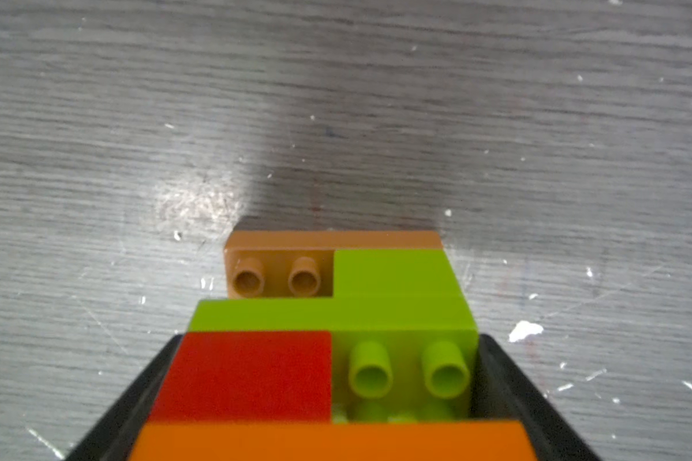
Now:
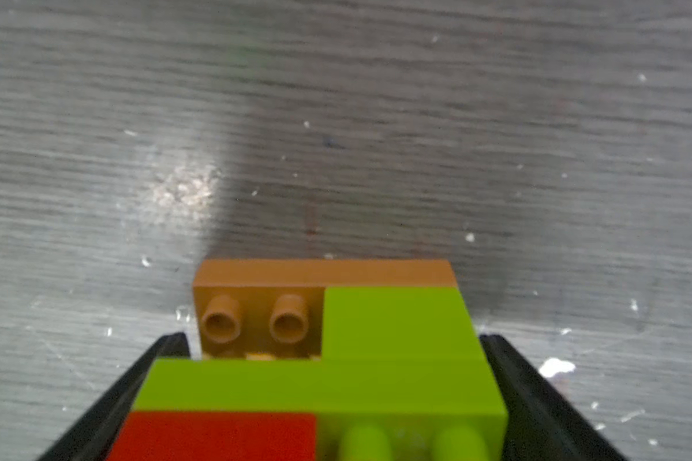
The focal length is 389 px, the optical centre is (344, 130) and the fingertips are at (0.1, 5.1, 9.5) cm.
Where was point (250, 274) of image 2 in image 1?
[271, 241]
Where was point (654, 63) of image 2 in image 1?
[588, 66]
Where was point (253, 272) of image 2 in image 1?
[273, 239]
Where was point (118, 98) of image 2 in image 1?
[161, 97]
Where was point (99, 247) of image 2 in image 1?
[139, 224]
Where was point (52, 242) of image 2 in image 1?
[100, 219]
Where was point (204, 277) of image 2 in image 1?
[234, 243]
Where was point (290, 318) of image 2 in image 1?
[305, 275]
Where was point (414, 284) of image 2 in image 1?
[407, 247]
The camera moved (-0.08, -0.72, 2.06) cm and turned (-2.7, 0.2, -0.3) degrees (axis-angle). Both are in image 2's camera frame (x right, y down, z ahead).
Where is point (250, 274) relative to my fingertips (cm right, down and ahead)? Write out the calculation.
Match in image 1: (271, 241)
Lens distortion: small
With the camera's turn undone = (271, 241) rotated by (2.7, -0.2, 0.3) degrees = (270, 221)
Parallax in y = 221 − 274 = -53 px
Pixels from centre = 221 − 130 = 91 px
Depth = (focal length × move down − pixels from centre × move ahead) ÷ parallax = (389 × (-0.72) − 91 × 2.06) ÷ (-53) = (-280.08 − 187.46) ÷ (-53) = -467.54 ÷ (-53) = 8.8 cm
Right of the camera ≈ -2.1 cm
Down from the camera ≈ 3.0 cm
From the fingertips = (right, down, depth) − fingertips = (-2.1, 3.0, 8.8) − (0.1, 5.1, 9.5) = (-2.2, -2.1, -0.7) cm
Would the fingertips close on that exact spot? no
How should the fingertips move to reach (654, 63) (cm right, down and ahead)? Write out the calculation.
Match in image 1: (588, 66)
Lens distortion: small
With the camera's turn undone = (588, 66) rotated by (2.7, -0.2, 0.3) degrees = (589, 48)
Parallax in x = 589 − 654 = -65 px
Pixels from centre = 589 − 344 = 245 px
Depth = (focal length × move right − pixels from centre × move ahead) ÷ parallax = (389 × (-0.08) − 245 × 2.06) ÷ (-65) = (-31.12 − 504.7) ÷ (-65) = -535.82 ÷ (-65) = 8.2 cm
Right of the camera = (x − centre x) × depth ÷ focal length = (654 − 344) × 8.2 ÷ 389 = 6.5 cm
Down from the camera = (y − centre y) × depth ÷ focal length = (63 − 130) × 8.2 ÷ 389 = -1.4 cm
From the fingertips = (right, down, depth) − fingertips = (6.5, -1.4, 8.2) − (0.1, 5.1, 9.5) = (6.4, -6.5, -1.3) cm
Would the fingertips close on that exact spot? no
